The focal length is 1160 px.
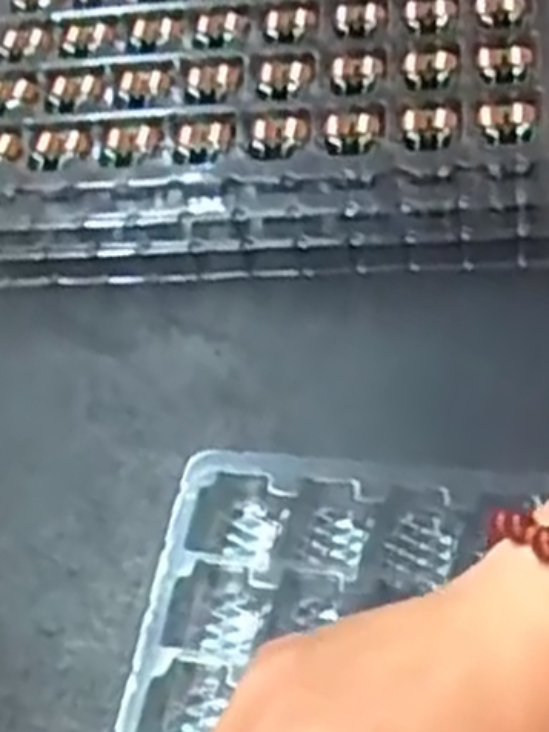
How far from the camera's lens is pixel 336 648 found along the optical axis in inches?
10.36

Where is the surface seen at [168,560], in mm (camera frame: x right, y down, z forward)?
(-32, 60, 356)

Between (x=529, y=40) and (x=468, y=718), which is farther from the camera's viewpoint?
(x=529, y=40)

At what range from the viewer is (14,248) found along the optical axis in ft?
1.484

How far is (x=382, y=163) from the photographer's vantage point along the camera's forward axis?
1.378 feet

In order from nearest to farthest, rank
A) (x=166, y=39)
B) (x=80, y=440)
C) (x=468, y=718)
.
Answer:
(x=468, y=718) → (x=80, y=440) → (x=166, y=39)

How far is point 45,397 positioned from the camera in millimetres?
432

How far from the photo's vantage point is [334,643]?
265 mm

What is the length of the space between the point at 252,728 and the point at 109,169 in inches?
9.63

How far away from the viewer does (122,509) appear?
1.300ft

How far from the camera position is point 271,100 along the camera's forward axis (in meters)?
0.443

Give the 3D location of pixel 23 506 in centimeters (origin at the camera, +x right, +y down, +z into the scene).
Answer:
(-8.6, 4.9, 40.1)

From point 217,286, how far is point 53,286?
66 millimetres

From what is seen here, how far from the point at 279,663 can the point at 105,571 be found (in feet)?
0.426

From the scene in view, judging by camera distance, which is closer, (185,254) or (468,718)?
(468,718)

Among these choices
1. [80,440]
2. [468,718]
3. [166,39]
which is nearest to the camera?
[468,718]

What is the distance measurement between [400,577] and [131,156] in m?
0.187

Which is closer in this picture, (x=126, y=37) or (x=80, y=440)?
(x=80, y=440)

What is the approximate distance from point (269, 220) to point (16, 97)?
12.0cm

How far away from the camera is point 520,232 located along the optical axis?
422 mm

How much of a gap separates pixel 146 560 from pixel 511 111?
0.205 m

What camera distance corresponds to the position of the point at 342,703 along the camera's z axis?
0.246 metres

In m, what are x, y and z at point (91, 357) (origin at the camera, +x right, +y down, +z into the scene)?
(-0.069, -0.003, 0.439)
